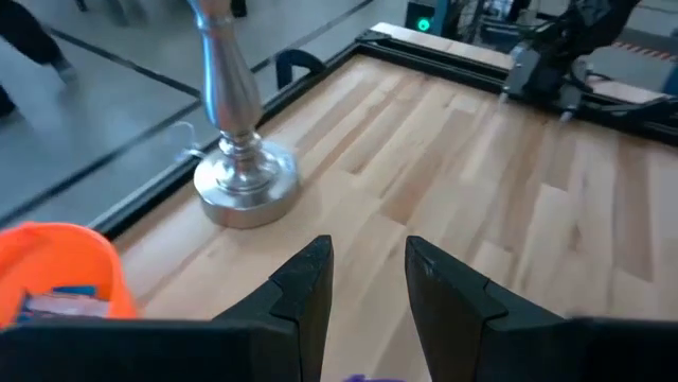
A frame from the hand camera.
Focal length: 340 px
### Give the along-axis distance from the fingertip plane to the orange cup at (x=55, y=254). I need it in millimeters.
146 mm.

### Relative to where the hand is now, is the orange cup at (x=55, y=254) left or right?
Left.

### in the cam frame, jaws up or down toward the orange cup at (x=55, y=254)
Down.

